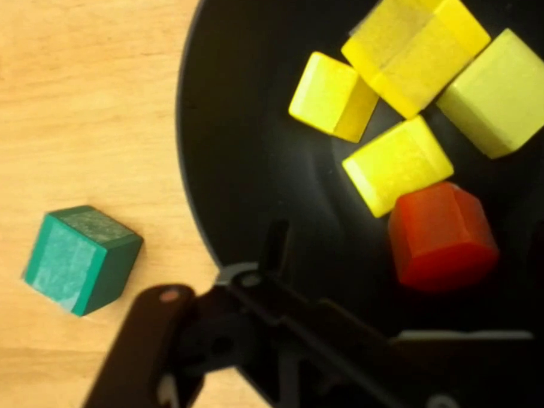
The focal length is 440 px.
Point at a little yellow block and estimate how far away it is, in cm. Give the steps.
Pixel: (326, 95)
Edges: (299, 82), (371, 114)
Span in the image = sqrt((371 - 299)^2 + (114 - 82)^2) = 79 px
True span: about 3.4 cm
Distance from the camera = focal length * true span / span in the image = 440 * 3.4 / 79 = 18.9 cm
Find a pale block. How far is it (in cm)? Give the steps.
Pixel: (509, 95)
Edges: (466, 135), (542, 60)
Span in the image = sqrt((542 - 466)^2 + (135 - 60)^2) = 107 px
True span: about 3.8 cm
Distance from the camera = focal length * true span / span in the image = 440 * 3.8 / 107 = 15.6 cm
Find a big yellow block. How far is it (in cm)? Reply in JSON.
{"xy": [415, 48], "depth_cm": 15.7}
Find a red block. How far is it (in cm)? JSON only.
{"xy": [443, 240], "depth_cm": 15.0}
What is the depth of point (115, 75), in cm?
22.3
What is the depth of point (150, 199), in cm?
22.9
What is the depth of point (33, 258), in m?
0.21
